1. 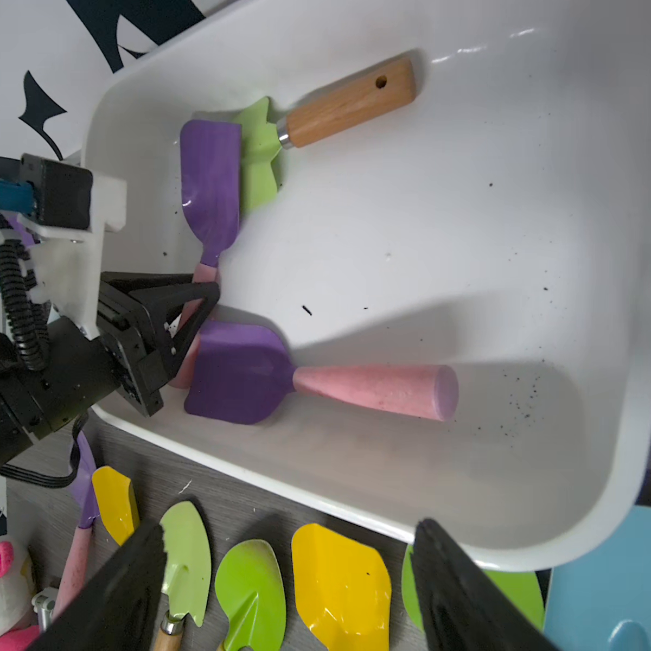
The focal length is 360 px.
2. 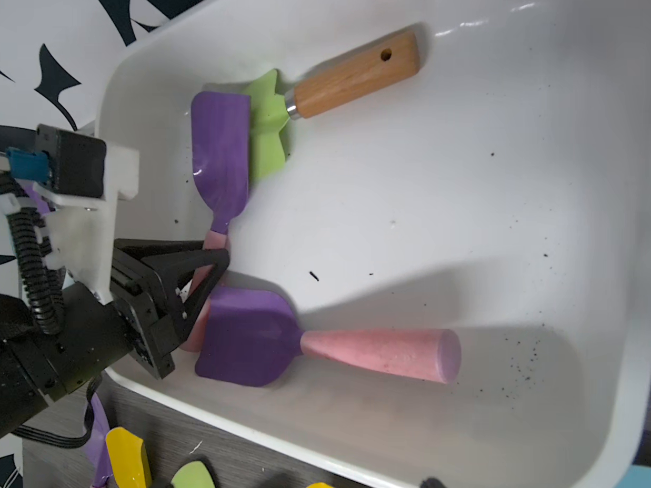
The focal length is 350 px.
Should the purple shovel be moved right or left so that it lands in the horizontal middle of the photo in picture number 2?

right

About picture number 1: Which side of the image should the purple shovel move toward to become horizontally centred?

right

